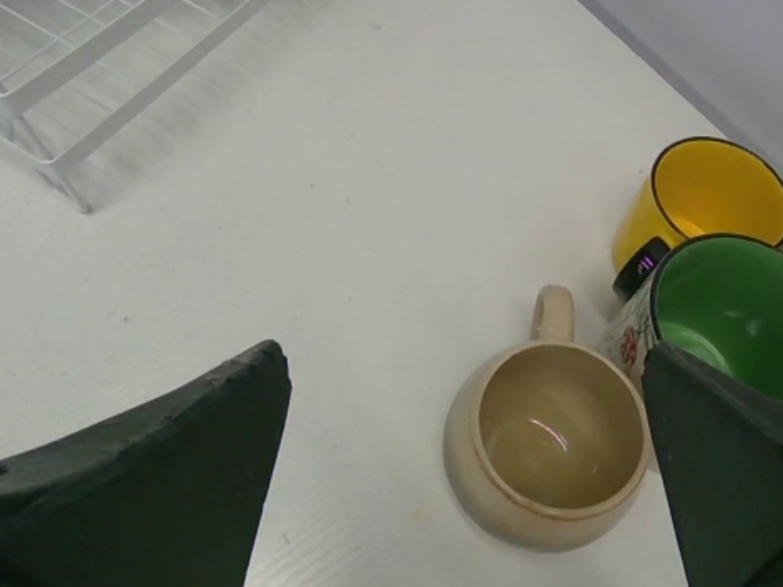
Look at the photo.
After turning this image 90 degrees to the left, is the beige mug at (549, 453) in the top or bottom half? Answer: Top.
Filling the blank in 'the handle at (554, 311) is to the ___ of the green mug at (727, 298)', which word makes it false, right or left? Answer: Right.
In a NumPy image array indexed as img[row, col] with row 0 at the top, is the row index of the handle smaller than that of the beige mug at (549, 453)? Answer: Yes.
If the handle were nudged slightly to the right from the camera's view, would the handle and the green mug at (727, 298) end up closer together or further apart? Answer: Closer together.
Suppose the beige mug at (549, 453) gets flicked horizontally so it leaves the picture as soon as possible. Does it go left or right? Answer: Right.
